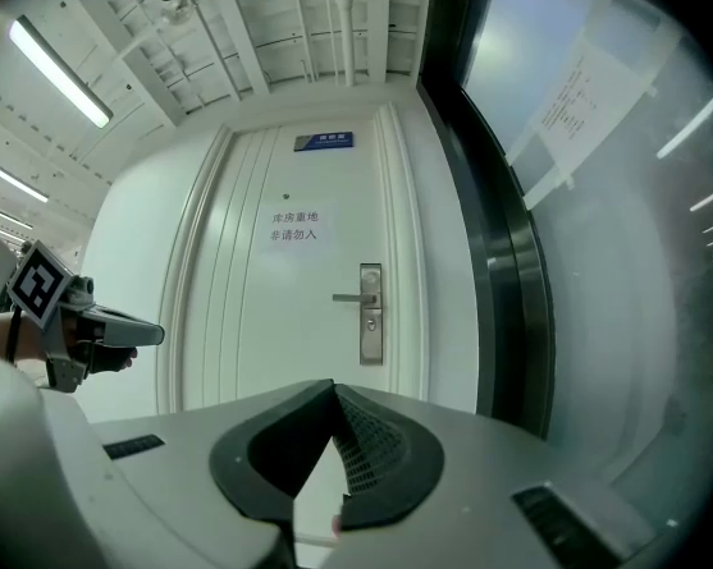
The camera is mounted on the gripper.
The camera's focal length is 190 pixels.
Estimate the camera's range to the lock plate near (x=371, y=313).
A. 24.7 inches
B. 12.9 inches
A
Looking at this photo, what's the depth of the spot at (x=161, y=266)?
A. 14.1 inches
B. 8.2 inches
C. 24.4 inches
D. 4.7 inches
C
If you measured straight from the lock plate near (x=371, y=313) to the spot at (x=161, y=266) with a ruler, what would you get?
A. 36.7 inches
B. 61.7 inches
A
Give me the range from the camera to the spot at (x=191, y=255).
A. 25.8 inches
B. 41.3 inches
A
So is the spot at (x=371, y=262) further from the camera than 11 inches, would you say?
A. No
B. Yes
B
